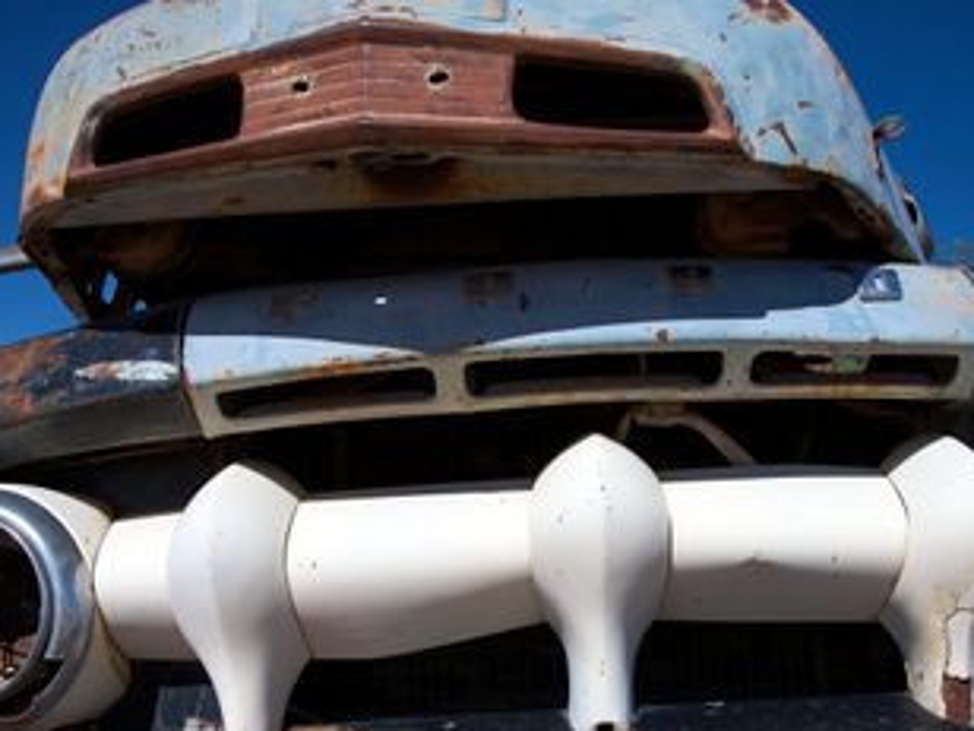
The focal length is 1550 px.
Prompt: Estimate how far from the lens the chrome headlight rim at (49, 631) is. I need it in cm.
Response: ~130.7 centimetres

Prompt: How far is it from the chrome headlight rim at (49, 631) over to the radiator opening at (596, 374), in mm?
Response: ~508 millimetres

